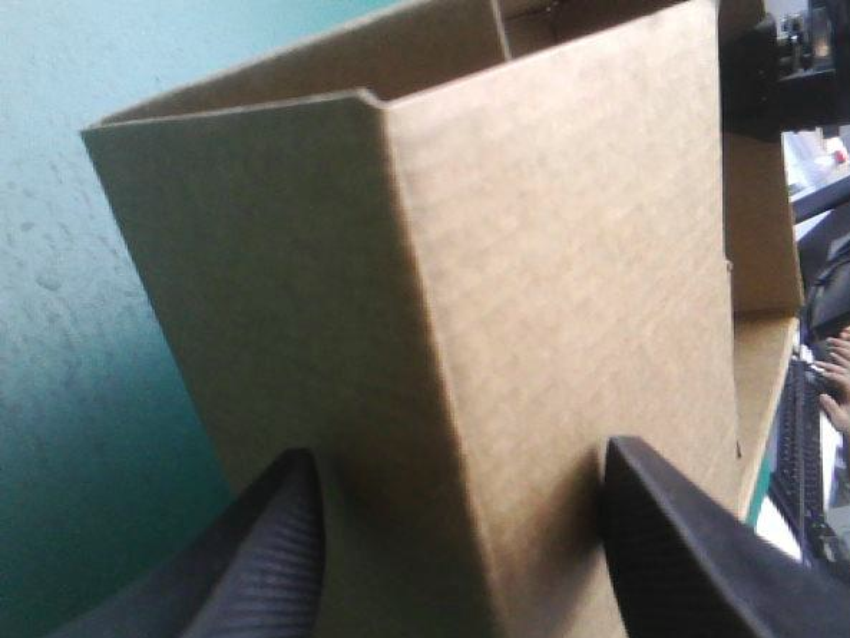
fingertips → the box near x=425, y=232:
0.06m
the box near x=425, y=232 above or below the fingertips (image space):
above
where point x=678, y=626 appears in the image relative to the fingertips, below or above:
below
